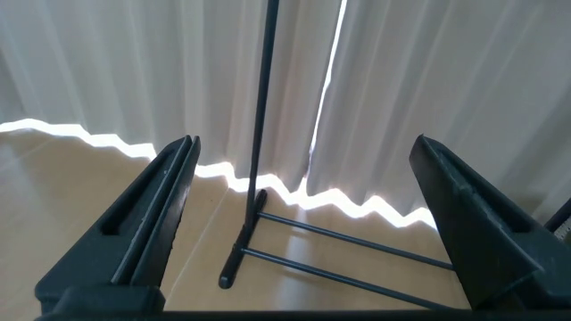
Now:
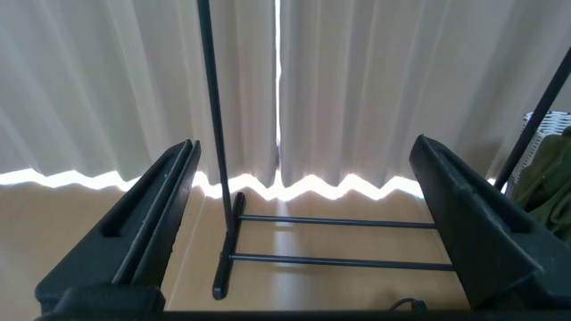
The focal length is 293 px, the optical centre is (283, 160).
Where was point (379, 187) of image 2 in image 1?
[403, 215]
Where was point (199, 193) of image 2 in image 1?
[223, 182]
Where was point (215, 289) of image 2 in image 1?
[222, 278]
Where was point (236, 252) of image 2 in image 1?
[249, 247]
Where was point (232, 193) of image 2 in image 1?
[256, 189]
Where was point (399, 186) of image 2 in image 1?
[423, 218]
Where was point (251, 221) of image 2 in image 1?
[268, 220]
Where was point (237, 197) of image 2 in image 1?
[260, 194]
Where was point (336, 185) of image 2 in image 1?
[360, 204]
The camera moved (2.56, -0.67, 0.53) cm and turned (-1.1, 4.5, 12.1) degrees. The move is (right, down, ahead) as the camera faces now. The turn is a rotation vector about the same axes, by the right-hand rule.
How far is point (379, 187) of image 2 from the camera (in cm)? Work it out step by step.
Same point in image 1: (403, 215)
Lens distortion: small
Without the rotation = (403, 215) rotated by (1.1, -4.5, -12.1) degrees = (385, 185)
Shift in x = 385 - 379 = 6 px, too small to triangulate
Estimated depth ≈ 112.0 cm
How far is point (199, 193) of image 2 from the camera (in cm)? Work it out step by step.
Same point in image 1: (223, 182)
Lens distortion: small
Without the rotation = (223, 182) rotated by (1.1, -4.5, -12.1) degrees = (204, 191)
Shift in x = 204 - 199 = 5 px, too small to triangulate
Estimated depth ≈ 112.2 cm
